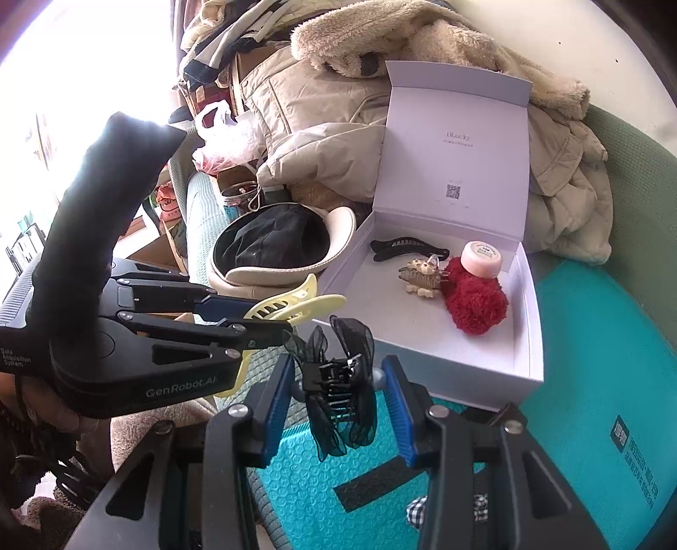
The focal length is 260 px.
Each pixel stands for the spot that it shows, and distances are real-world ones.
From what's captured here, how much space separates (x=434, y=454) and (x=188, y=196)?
0.977 metres

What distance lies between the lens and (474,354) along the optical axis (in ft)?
0.780

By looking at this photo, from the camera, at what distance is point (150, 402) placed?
0.070m

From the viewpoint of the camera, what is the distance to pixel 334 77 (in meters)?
0.339

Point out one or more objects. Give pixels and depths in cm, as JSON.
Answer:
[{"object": "black bow clip", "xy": [338, 380], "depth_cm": 10.2}]

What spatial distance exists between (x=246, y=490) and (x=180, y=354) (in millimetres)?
63

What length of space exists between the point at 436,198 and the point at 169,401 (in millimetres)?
366

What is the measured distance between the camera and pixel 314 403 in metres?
0.100

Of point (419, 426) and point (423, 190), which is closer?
point (419, 426)

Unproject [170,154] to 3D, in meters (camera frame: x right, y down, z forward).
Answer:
(-0.052, -0.043, 0.061)

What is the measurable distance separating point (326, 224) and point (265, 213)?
0.111 metres

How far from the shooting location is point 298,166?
0.330 metres

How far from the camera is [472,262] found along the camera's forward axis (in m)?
0.256

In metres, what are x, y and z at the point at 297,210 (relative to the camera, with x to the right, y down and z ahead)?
(-0.053, -0.111, 0.339)

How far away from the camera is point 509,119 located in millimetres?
261

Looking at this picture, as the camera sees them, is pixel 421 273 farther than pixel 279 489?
Yes

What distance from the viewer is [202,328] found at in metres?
0.112

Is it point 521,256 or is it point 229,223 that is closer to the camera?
point 521,256
